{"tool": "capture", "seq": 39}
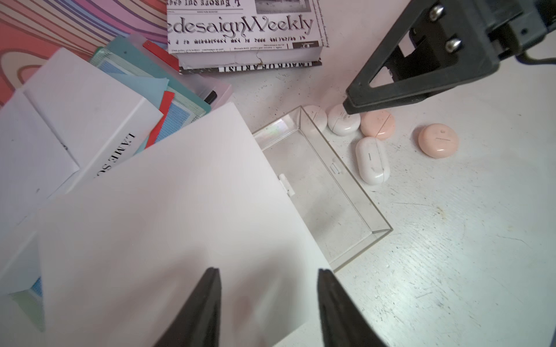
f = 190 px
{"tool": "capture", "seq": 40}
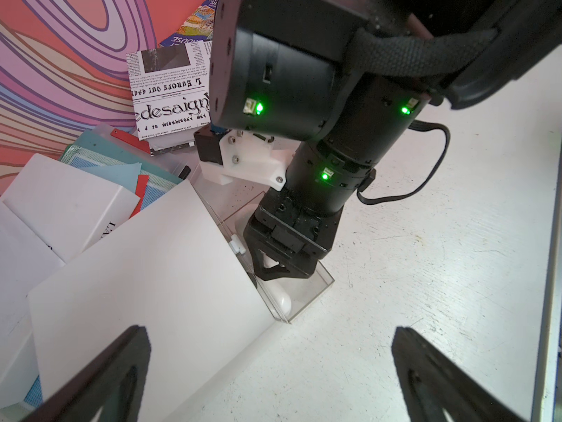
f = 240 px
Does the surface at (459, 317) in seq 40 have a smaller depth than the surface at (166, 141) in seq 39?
No
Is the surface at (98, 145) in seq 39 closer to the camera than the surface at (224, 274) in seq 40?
No
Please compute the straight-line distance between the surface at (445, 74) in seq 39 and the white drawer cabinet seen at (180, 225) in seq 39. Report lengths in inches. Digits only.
7.9
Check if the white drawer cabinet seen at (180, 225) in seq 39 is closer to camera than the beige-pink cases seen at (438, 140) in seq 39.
Yes
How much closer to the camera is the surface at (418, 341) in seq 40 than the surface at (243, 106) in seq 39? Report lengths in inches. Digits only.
10.0
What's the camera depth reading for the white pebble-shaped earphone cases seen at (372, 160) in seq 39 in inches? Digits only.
10.5
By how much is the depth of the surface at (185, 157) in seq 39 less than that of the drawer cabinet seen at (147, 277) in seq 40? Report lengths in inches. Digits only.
2.1
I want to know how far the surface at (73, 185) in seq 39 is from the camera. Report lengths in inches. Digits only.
9.0
